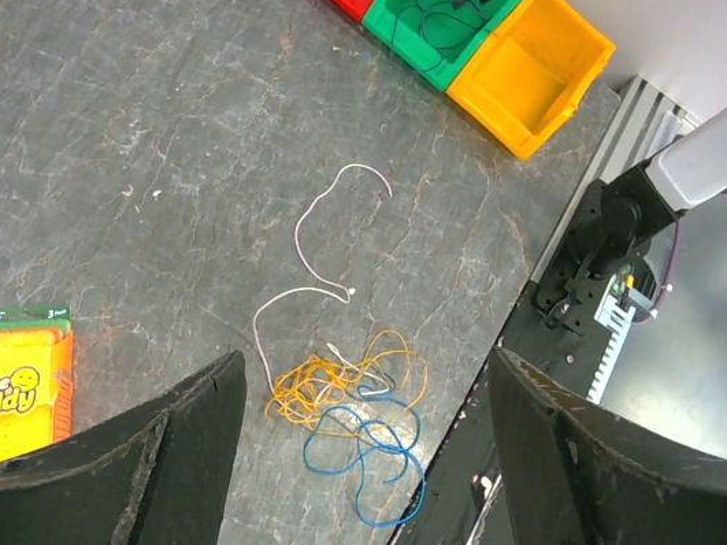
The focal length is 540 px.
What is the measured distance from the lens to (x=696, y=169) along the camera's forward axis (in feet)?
1.46

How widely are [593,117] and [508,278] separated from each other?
280 mm

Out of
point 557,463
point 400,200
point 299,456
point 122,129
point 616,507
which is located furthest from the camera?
point 400,200

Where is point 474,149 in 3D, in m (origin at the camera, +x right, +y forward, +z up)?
(0.128, 0.624, 0.142)

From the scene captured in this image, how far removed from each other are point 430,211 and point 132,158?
300 millimetres

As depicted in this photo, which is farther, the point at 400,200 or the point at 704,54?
the point at 704,54

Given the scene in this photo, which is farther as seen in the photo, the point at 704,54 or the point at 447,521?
the point at 704,54

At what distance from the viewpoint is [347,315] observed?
514 mm

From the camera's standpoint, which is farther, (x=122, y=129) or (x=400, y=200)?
(x=400, y=200)

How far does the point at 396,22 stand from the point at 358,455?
45.5 centimetres

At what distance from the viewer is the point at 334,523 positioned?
44.8 centimetres

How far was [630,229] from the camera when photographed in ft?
1.64

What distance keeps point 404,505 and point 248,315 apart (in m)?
0.22

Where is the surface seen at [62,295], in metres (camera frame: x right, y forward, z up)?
(-0.252, 0.450, -0.019)

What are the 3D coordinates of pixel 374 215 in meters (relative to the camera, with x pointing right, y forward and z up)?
(0.011, 0.559, 0.058)

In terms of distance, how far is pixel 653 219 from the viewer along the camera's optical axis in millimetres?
489

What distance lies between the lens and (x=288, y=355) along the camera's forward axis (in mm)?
485

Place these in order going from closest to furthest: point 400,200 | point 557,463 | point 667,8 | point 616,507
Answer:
point 616,507, point 557,463, point 400,200, point 667,8

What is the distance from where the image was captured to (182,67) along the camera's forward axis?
0.55 metres

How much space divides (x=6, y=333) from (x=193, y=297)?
0.15 meters

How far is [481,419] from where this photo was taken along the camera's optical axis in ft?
1.69

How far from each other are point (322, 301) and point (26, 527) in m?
0.46

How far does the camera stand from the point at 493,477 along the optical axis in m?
0.50
